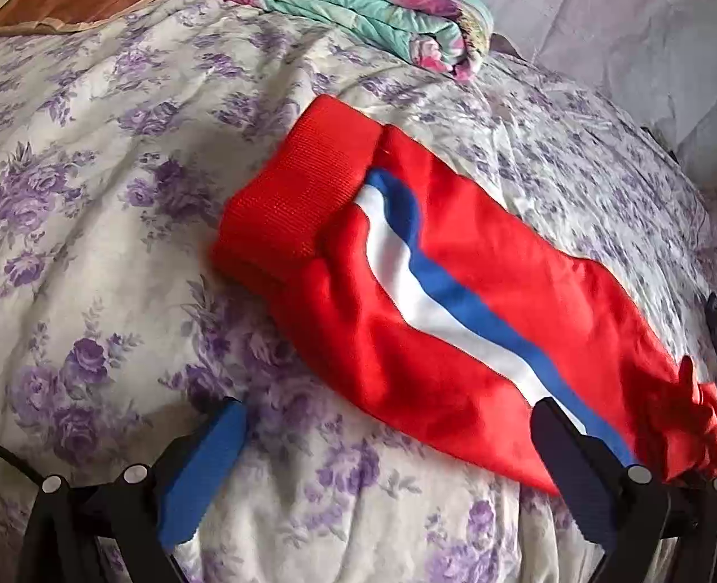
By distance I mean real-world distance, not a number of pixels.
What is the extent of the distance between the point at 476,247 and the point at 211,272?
0.12 metres

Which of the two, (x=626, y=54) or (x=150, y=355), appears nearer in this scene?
(x=150, y=355)

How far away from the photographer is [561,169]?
401mm

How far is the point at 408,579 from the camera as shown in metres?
0.09

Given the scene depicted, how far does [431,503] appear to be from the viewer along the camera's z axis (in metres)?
0.11

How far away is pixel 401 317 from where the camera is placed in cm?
12.2

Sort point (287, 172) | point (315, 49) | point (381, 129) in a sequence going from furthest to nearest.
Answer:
1. point (315, 49)
2. point (381, 129)
3. point (287, 172)

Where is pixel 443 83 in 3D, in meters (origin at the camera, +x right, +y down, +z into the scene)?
(0.095, -0.249, 0.351)

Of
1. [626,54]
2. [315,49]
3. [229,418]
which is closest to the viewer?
[229,418]

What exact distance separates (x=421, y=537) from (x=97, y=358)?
127 mm

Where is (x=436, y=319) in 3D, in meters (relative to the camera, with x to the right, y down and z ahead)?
(0.031, 0.011, 0.136)

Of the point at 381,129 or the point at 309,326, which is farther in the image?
the point at 381,129

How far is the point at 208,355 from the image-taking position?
11.0 centimetres

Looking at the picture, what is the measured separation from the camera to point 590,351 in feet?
0.65

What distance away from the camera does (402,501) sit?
0.339ft

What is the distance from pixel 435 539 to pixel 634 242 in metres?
0.49

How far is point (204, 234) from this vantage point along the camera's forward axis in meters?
0.14

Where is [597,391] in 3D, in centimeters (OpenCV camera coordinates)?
(15.5, 6.5, 18.1)

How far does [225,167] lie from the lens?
0.16 m

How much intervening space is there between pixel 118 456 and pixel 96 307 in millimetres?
53

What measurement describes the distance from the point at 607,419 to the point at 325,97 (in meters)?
0.25

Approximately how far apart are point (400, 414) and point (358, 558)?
52 mm

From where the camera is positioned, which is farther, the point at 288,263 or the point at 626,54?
the point at 626,54
